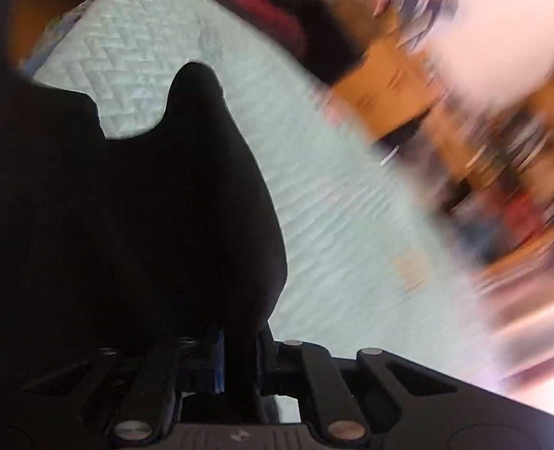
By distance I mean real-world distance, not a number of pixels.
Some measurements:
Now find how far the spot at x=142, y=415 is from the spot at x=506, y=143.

2.54 m

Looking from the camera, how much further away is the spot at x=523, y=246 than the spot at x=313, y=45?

0.58 m

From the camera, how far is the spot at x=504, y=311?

1.87 m

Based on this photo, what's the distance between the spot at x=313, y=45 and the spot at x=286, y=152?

1.01 m

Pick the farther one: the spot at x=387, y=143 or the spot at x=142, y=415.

the spot at x=387, y=143

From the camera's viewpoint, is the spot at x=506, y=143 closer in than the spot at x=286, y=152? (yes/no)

no

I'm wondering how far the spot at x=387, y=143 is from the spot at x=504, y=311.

1.26 m

